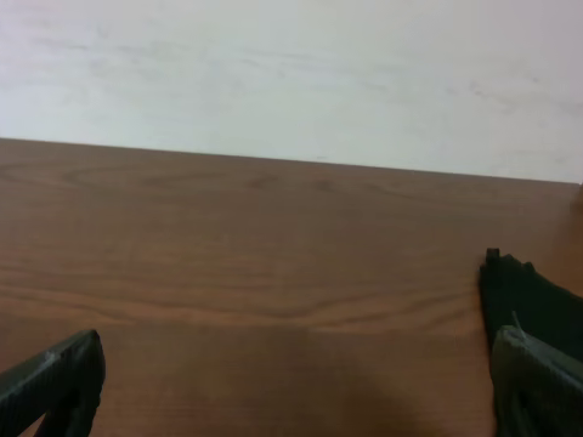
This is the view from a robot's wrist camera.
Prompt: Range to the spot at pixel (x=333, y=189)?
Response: about 586 mm

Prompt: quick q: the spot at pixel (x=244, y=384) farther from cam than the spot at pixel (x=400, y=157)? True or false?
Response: false

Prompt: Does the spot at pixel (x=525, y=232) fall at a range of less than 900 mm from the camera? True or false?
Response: true

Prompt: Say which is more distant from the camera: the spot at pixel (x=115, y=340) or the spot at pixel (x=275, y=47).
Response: the spot at pixel (x=275, y=47)

